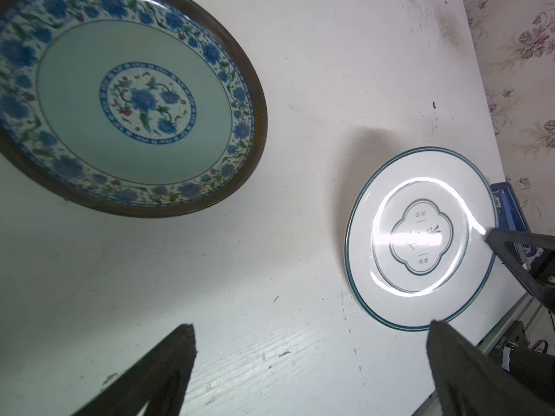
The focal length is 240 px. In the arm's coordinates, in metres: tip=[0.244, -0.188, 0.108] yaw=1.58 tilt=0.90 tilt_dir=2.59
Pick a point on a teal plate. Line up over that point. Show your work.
Teal plate: pixel (122, 102)
Going straight down, the gripper lands at: (235, 306)
Gap right in the image ≈ -0.083 m
Gap up in the image ≈ 0.121 m
Image right, in the arm's axes = (cos(yaw), sin(yaw)) = (cos(1.58), sin(1.58)) = (-0.009, 1.000)
Image up, in the arm's axes = (-sin(yaw), cos(yaw)) = (-1.000, -0.009)
Move = gap right × image right + gap up × image up = -0.083 × (-0.009, 1.000) + 0.121 × (-1.000, -0.009) = (-0.120, -0.084) m
Goal = tip + move = (0.244, -0.188) + (-0.120, -0.084) = (0.124, -0.272) m
Length of the move = √((-0.120)² + (-0.084)²) = 0.146 m
Already lined up (within 0.02 m)? 0.146 ≥ 0.02, so no
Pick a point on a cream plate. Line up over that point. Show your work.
Cream plate: pixel (419, 258)
Going straight down, the gripper lands at: (235, 306)
Gap right in the image ≈ 0.183 m
Gap up in the image ≈ 0.034 m
Image right, in the arm's axes = (cos(yaw), sin(yaw)) = (cos(1.58), sin(1.58)) = (-0.009, 1.000)
Image up, in the arm's axes = (-sin(yaw), cos(yaw)) = (-1.000, -0.009)
Move = gap right × image right + gap up × image up = 0.183 × (-0.009, 1.000) + 0.034 × (-1.000, -0.009) = (-0.036, 0.183) m
Goal = tip + move = (0.244, -0.188) + (-0.036, 0.183) = (0.208, -0.005) m
Length of the move = √((-0.036)² + 0.183²) = 0.187 m
Already lined up (within 0.02 m)? 0.187 ≥ 0.02, so no
